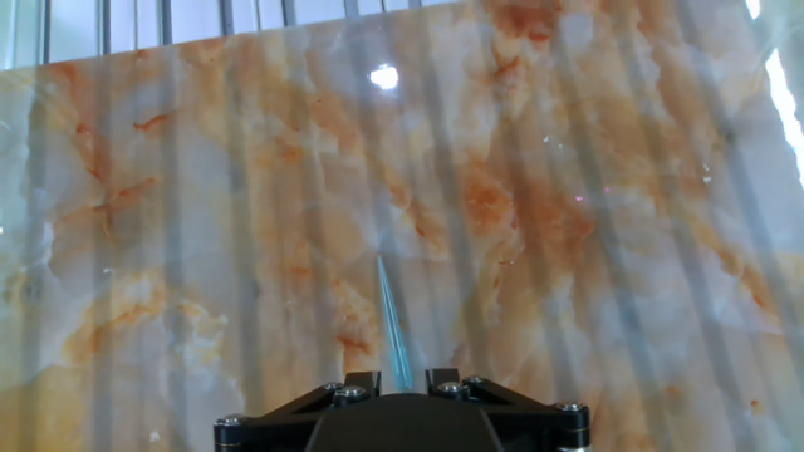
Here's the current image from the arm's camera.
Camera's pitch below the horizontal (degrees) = 73 deg
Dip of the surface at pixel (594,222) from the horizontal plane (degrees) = 0 deg
